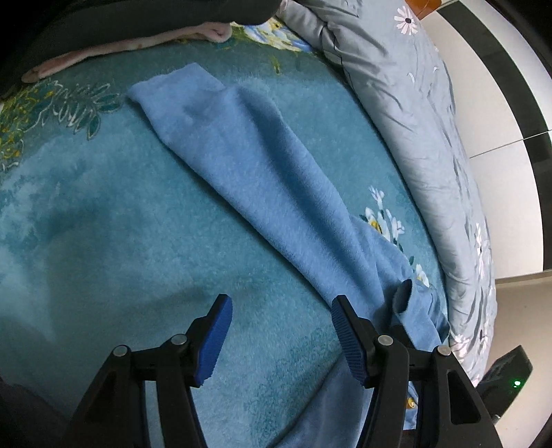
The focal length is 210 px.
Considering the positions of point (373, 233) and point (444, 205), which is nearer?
point (373, 233)

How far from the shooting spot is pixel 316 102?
0.779ft

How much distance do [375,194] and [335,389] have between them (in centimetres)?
23.9

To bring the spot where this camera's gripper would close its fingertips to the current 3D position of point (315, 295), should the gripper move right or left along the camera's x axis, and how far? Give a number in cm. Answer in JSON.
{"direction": "right", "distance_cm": 3.3}

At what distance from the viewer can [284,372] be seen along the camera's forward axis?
15.8cm

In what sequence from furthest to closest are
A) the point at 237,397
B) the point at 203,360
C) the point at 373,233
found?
the point at 373,233 → the point at 237,397 → the point at 203,360

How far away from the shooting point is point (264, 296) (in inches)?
6.40

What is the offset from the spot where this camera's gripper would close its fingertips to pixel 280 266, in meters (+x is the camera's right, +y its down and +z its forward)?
(0.001, -0.015, 0.043)

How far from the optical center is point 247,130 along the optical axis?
156 mm

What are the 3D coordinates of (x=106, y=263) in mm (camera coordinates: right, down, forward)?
(-117, 14, 109)

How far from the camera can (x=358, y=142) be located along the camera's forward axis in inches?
10.38

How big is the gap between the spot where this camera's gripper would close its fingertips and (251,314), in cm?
3.8

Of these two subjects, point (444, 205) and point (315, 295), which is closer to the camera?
point (315, 295)

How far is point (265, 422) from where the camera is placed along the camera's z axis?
0.456 ft

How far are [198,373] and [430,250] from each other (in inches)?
15.99

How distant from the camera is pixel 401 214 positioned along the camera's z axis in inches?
11.33

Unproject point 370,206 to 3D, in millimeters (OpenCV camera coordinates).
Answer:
(116, -46, 250)

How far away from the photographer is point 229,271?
153 millimetres

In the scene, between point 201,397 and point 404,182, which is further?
point 404,182

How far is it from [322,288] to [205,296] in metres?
0.099

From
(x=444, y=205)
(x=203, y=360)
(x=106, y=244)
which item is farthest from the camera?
(x=444, y=205)

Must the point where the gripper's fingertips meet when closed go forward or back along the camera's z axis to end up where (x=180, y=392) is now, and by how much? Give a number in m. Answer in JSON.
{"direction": "back", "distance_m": 0.081}

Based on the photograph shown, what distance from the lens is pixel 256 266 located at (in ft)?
0.538

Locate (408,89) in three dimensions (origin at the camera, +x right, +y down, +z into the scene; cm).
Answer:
(38.1, -45.0, 41.7)

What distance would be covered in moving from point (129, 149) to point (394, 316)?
0.307m

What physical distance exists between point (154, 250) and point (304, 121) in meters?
0.208

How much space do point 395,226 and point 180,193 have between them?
274 mm
